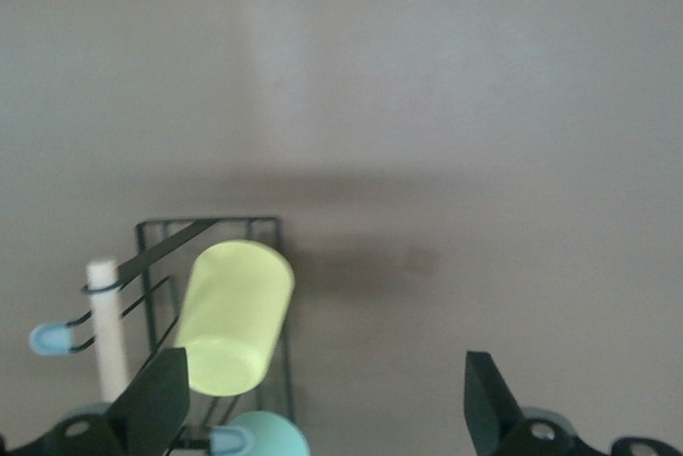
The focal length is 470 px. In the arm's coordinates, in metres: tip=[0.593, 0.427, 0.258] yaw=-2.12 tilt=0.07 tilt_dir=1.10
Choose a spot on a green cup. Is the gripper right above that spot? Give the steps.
Green cup: at (263, 451)
Where the gripper would land: (367, 220)
Gap right in the image ≈ -0.066 m
Gap up in the image ≈ -0.132 m
Image right, in the arm's axes = (cos(yaw), sin(yaw)) = (cos(-2.12), sin(-2.12)) = (-0.522, -0.853)
Image up, in the arm's axes = (-sin(yaw), cos(yaw)) = (0.853, -0.522)
Move = gap right × image right + gap up × image up = -0.066 × (-0.522, -0.853) + (-0.132) × (0.853, -0.522) = (-0.078, 0.125) m
New position = tip + move = (0.593, 0.427) + (-0.078, 0.125) = (0.515, 0.552) m
Distance to move = √((-0.078)² + 0.125²) = 0.147 m
Lined up (within 0.02 m)? 0.147 ≥ 0.02, so no
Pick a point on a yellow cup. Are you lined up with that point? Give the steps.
Yellow cup: at (235, 315)
Where the gripper would land: (367, 220)
Gap right in the image ≈ -0.074 m
Gap up in the image ≈ -0.032 m
Image right, in the arm's axes = (cos(yaw), sin(yaw)) = (cos(-2.12), sin(-2.12)) = (-0.522, -0.853)
Image up, in the arm's axes = (-sin(yaw), cos(yaw)) = (0.853, -0.522)
Move = gap right × image right + gap up × image up = -0.074 × (-0.522, -0.853) + (-0.032) × (0.853, -0.522) = (0.011, 0.080) m
New position = tip + move = (0.593, 0.427) + (0.011, 0.080) = (0.604, 0.507) m
Distance to move = √(0.011² + 0.080²) = 0.081 m
Lined up (within 0.02 m)? 0.081 ≥ 0.02, so no
